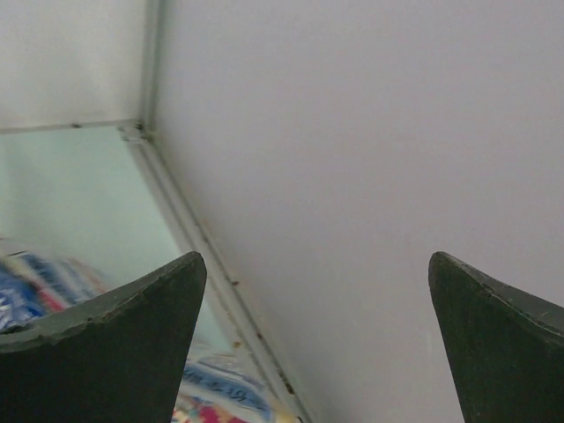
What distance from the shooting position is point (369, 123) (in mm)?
358

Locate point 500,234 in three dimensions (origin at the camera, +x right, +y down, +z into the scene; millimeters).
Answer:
(169, 18, 277)

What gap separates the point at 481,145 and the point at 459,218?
0.207 feet

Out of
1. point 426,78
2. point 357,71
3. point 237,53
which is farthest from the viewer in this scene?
point 237,53

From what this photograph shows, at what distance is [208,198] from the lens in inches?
27.31

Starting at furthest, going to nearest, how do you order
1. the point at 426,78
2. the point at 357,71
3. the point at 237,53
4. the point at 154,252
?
the point at 154,252 → the point at 237,53 → the point at 357,71 → the point at 426,78

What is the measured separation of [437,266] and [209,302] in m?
0.510

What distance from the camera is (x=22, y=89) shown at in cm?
66.0

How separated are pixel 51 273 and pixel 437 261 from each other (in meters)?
0.267

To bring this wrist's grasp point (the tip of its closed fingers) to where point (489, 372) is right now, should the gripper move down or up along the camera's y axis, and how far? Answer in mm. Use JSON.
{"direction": "down", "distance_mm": 23}

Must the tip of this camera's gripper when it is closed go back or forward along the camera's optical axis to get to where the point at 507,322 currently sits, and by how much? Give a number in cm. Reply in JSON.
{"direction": "back", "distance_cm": 6.7}

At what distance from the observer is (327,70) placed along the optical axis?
388 mm

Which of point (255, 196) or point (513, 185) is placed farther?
point (255, 196)

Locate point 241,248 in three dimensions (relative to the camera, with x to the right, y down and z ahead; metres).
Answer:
(-0.066, 0.062, 0.638)

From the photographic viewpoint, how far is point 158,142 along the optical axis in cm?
79.8

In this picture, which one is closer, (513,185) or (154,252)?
(513,185)

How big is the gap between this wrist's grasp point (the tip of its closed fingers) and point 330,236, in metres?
0.299

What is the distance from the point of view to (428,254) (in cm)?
33.6

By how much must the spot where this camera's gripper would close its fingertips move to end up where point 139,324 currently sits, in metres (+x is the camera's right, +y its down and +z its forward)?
(-0.049, 0.011, -0.048)

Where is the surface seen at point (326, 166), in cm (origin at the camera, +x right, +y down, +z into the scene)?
(5.0, -5.1, 42.2)

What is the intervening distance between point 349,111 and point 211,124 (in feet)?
0.991

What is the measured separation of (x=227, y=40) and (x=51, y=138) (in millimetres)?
388

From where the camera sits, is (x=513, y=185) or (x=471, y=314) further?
(x=513, y=185)

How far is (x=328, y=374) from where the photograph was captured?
0.516 metres

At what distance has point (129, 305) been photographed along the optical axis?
0.097m

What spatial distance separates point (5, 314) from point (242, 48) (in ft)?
1.277

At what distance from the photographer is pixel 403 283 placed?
14.54 inches
